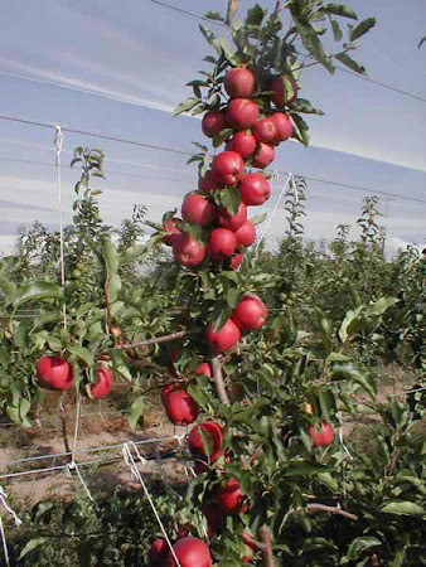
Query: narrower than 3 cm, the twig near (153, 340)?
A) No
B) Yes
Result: B
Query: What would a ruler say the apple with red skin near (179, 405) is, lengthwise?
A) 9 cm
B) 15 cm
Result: A
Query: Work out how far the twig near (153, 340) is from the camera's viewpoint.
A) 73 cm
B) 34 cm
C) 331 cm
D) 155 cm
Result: D
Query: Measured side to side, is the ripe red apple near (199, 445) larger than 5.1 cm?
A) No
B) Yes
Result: B
